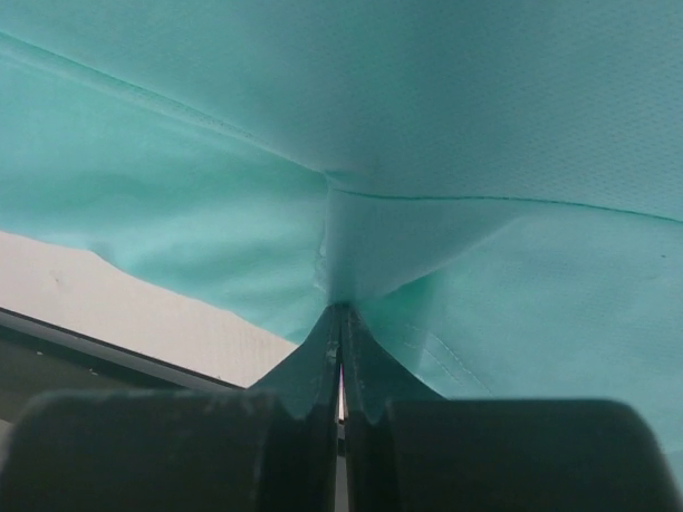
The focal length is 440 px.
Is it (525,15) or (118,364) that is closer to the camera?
(525,15)

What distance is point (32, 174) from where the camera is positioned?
0.556 feet

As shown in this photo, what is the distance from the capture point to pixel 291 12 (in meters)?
0.108

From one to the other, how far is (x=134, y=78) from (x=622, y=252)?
0.152 m

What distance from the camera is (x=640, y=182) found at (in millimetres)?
109

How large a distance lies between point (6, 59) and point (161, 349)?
15.3 centimetres

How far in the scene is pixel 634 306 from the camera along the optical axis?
0.131 metres

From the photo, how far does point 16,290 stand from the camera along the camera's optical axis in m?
0.242

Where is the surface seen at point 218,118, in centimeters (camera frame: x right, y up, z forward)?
(-3.7, 4.1, 13.2)

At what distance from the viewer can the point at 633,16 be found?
3.57 inches

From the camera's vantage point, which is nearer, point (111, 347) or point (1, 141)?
point (1, 141)

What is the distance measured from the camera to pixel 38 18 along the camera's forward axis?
0.126m

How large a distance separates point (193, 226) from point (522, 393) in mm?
142

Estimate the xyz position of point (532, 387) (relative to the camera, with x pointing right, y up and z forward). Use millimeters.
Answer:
(73, -50, 163)

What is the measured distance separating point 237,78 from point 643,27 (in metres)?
0.097

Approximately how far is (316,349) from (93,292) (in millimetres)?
172

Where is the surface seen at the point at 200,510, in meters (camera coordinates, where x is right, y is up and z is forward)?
(-0.009, -0.017, 0.028)

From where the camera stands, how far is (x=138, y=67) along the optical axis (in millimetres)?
128

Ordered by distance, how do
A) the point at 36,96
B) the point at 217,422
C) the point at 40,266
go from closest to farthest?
the point at 217,422
the point at 36,96
the point at 40,266

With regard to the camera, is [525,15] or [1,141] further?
[1,141]

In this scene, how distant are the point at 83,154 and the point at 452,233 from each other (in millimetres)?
135

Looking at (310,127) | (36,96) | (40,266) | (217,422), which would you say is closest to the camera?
(217,422)

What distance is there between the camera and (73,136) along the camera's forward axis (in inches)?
6.16
